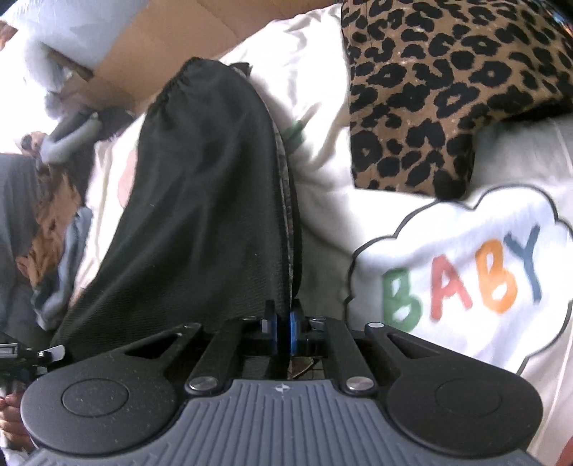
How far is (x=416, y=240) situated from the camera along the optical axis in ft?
0.523

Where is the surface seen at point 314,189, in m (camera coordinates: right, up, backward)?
(0.027, 0.044, -0.218)

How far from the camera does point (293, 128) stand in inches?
9.71

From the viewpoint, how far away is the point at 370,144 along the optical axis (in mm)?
178

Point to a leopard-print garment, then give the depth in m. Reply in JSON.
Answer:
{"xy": [444, 93], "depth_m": 0.130}

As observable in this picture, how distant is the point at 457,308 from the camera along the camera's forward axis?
0.138m

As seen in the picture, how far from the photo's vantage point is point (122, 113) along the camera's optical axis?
0.705 meters

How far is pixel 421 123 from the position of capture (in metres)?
0.151

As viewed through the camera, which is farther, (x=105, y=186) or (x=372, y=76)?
(x=105, y=186)

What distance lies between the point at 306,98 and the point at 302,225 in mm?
143

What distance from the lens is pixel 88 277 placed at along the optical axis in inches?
18.91

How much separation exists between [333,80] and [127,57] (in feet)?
2.158

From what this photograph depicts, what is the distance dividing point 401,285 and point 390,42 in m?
0.179

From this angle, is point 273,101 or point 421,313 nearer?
point 421,313

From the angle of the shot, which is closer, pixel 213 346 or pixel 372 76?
pixel 213 346

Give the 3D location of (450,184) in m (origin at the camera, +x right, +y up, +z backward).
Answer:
(0.109, 0.038, -0.144)

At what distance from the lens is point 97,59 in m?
0.518

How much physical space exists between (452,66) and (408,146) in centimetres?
6.9
